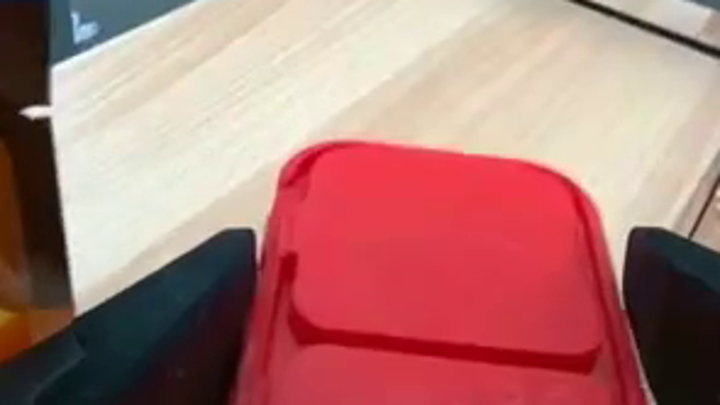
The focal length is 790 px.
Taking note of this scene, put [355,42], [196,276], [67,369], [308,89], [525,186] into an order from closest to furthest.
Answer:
[67,369] → [196,276] → [525,186] → [308,89] → [355,42]

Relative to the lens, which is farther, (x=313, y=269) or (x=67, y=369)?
(x=313, y=269)

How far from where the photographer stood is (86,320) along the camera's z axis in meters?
0.076

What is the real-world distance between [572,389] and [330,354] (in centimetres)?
2.7

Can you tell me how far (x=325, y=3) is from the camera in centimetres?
32.6

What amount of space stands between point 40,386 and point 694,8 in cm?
72.4

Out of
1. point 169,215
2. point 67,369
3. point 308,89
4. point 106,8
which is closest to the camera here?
point 67,369

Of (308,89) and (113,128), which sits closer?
(113,128)

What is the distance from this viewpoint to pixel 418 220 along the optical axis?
0.349ft

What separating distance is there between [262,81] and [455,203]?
0.594ft

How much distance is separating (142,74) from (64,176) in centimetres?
5.9

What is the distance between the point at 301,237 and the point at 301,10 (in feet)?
0.768

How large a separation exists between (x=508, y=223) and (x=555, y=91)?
0.198 m

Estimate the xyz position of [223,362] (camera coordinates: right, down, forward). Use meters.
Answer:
(-0.015, 0.018, 0.091)

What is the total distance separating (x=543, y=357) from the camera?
9.1 cm

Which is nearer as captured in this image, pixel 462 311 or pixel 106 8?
pixel 462 311

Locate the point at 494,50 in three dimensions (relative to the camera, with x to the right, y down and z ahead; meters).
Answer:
(0.053, -0.061, 0.311)

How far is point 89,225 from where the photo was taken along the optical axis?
21.9 cm

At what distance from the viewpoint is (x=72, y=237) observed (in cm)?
21.5

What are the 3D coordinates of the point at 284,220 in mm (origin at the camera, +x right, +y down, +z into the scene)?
(-10, 2, 106)

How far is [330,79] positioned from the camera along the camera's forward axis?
0.284m

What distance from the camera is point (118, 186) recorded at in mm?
231

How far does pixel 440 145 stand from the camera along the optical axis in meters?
0.261
